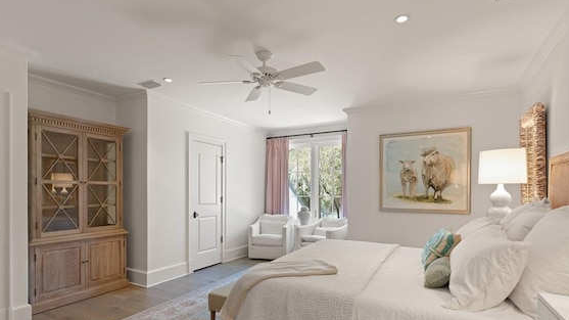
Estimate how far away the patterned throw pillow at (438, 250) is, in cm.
227.1
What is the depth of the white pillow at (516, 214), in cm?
235.5
